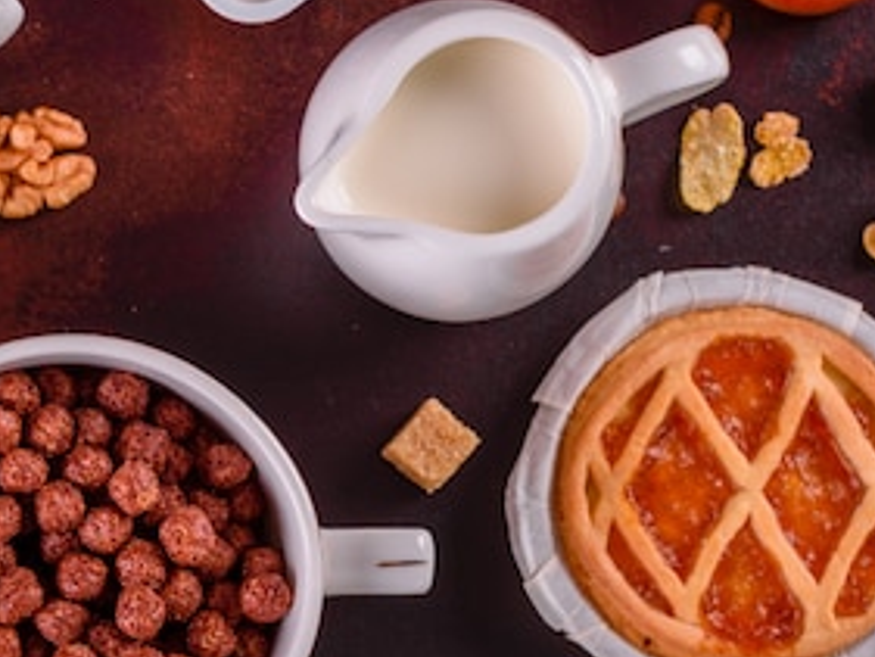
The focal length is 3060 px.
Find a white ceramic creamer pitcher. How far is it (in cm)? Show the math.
Location: (477, 151)
Edges: (309, 225), (720, 42)
Apparent span = √((720 − 309)² + (225 − 42)²) = 450 px
Real span ≈ 9.2 cm
Depth = focal length × real span / apparent span = 3060 × 9.2 / 450 = 62.6 cm
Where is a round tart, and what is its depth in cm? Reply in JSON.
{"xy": [742, 493], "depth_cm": 65.9}
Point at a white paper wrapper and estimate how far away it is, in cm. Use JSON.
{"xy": [546, 449], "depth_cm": 66.6}
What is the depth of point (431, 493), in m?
0.672
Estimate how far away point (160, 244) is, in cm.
67.2
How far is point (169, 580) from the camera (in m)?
0.624
